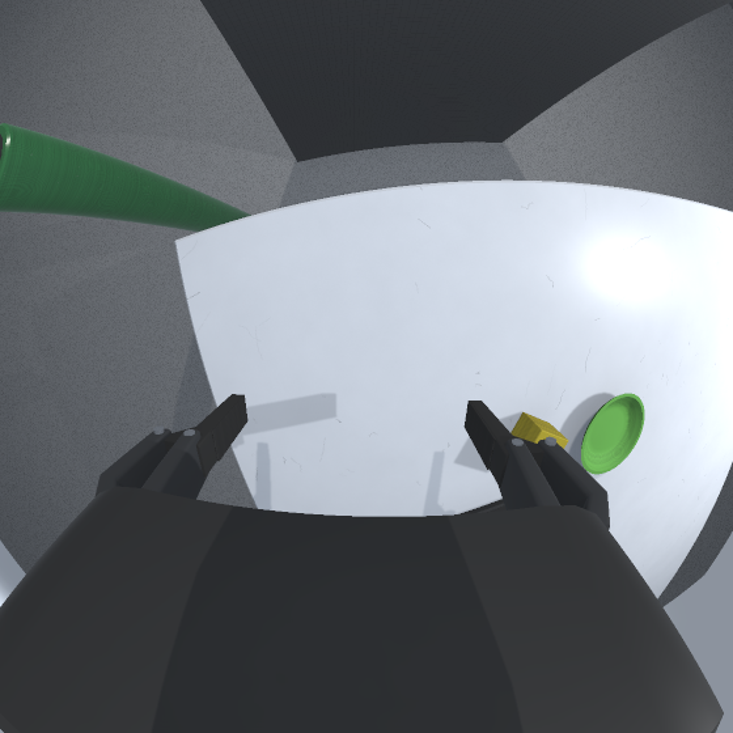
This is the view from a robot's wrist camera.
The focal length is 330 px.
**Question:** What's the difference between how far the spot at column 333, row 90 is and how far the bowl at column 613, row 433 is from the camera in cm? Round it. Number only.
**Answer:** 26

**Question:** distance camera the spot at column 496, row 122
Use cm. Round it. Number only.
**Answer:** 68

**Question:** Find the depth of the spot at column 628, row 284. Use cm. Round it. Number only.
**Answer:** 19

